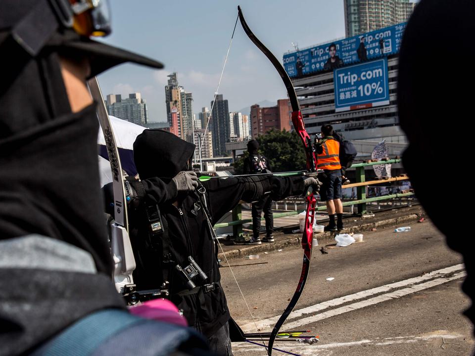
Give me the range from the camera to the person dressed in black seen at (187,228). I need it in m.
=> 3.58 m
